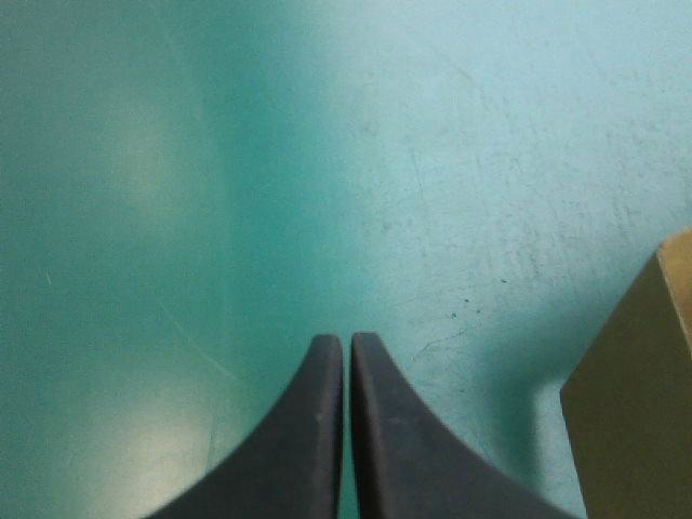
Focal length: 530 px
Could you tell me how far apart the spot at (304, 89) and the spot at (332, 401) really are (centimeters)?
Answer:
38.1 centimetres
Depth reading at the spot at (42, 78) (centimeters)?
Answer:
45.9 centimetres
Would the spot at (308, 488) be more than 10 centimetres from the camera in this shot? (Y/N)
Answer:
N
